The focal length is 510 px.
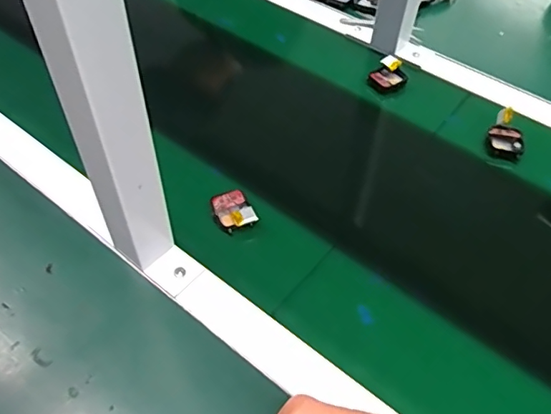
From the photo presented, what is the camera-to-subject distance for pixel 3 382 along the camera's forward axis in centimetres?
39.1

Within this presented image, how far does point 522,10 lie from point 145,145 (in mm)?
696

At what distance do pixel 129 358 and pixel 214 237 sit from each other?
0.132 metres

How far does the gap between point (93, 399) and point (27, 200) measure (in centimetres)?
21.5

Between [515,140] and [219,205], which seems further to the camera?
[515,140]

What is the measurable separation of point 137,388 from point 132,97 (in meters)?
0.220

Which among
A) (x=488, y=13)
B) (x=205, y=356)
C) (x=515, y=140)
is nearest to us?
(x=205, y=356)

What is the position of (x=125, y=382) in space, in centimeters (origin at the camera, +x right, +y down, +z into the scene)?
(-11.6, 13.6, 39.6)

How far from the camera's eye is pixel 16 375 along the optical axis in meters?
0.395

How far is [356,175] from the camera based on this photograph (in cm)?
85.8

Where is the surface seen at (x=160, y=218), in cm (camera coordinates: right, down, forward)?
(-9.6, 1.0, 42.8)

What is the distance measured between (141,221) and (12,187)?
0.181m

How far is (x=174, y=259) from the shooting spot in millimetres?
462

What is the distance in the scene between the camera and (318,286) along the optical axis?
0.468m

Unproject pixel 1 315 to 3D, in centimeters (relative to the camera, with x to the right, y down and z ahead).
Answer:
(-22.9, 9.1, 42.6)

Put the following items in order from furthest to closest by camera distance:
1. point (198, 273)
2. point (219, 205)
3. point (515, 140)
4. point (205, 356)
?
point (515, 140), point (219, 205), point (198, 273), point (205, 356)

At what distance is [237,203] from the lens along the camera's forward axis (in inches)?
19.85

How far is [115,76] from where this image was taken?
313mm

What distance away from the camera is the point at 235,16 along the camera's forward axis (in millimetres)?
774

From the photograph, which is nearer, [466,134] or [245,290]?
[245,290]

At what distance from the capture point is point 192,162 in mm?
493

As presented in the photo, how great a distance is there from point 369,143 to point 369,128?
40 millimetres
